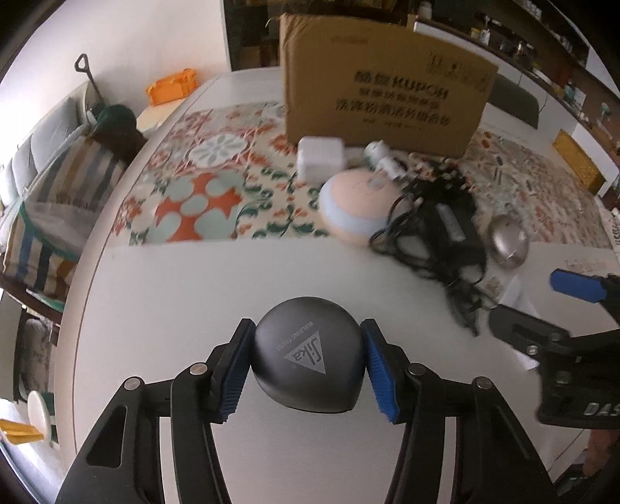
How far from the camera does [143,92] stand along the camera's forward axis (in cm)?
103.0

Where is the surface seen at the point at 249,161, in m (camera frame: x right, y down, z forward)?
(-0.062, -0.109, 0.234)

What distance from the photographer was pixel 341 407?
8.8 cm

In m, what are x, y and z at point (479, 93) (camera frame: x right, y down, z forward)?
(0.186, -0.184, 0.156)

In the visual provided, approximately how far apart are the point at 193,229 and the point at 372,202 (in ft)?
0.481

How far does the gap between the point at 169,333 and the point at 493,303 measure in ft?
0.832

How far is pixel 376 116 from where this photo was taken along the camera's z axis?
20.6cm

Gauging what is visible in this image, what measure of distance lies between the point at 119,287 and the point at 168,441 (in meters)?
0.132

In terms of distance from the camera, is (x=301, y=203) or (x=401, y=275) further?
(x=301, y=203)

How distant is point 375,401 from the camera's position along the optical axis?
123 mm

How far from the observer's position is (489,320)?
10.0cm

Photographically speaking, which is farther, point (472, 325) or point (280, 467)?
point (472, 325)

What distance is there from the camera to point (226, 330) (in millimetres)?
145

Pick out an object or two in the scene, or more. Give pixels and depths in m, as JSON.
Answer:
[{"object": "table", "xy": [174, 295], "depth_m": 0.157}, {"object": "dark grey rounded case", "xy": [308, 355], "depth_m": 0.093}]

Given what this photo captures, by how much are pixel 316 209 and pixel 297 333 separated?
125mm

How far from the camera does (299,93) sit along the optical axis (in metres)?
0.186

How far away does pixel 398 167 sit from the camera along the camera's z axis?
0.205m
